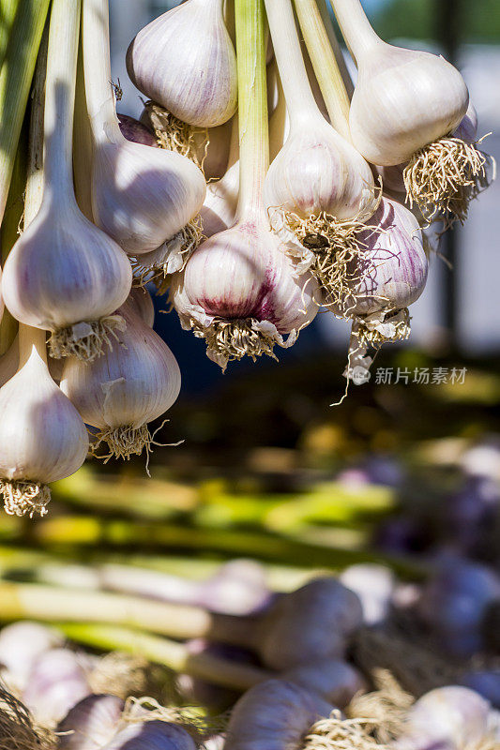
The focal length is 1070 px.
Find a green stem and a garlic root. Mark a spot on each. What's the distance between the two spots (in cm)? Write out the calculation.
Green stem: at (168, 655), depth ≈ 62.3 cm
Garlic root: at (446, 179), depth ≈ 40.0 cm
Offset in the image plane ≈ 26.6 cm
Depth offset = 62.3 - 40.0 = 22.3 cm
Distance = √(offset in the image plane² + depth offset²) = √(26.6² + 22.3²) = 34.7 cm
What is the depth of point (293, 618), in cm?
61.2
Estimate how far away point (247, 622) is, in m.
0.634
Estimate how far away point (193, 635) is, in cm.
63.8
